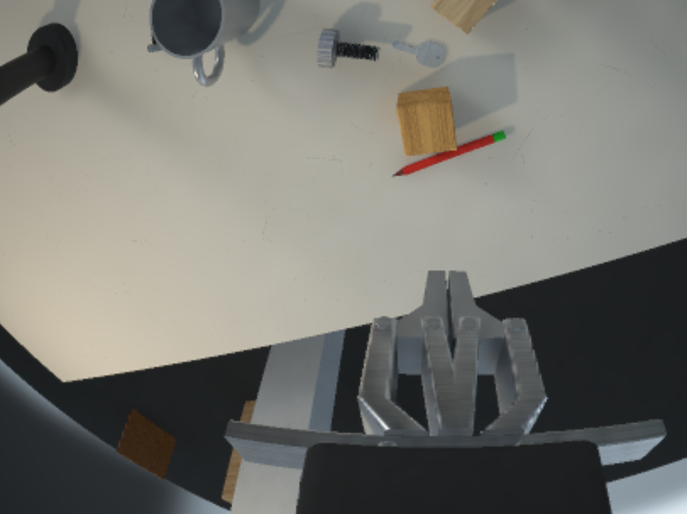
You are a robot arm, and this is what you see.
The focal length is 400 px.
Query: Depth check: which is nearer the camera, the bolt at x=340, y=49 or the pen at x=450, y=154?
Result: The bolt
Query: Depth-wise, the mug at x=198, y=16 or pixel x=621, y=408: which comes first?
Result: The mug at x=198, y=16
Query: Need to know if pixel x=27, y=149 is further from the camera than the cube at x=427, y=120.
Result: Yes
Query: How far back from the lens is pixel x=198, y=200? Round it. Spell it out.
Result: Twenty inches
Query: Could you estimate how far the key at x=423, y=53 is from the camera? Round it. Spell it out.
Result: Fourteen inches
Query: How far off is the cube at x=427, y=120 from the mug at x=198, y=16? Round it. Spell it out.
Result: Ten inches
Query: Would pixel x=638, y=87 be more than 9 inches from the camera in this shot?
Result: Yes
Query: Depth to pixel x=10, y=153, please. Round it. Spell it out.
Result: Twenty inches
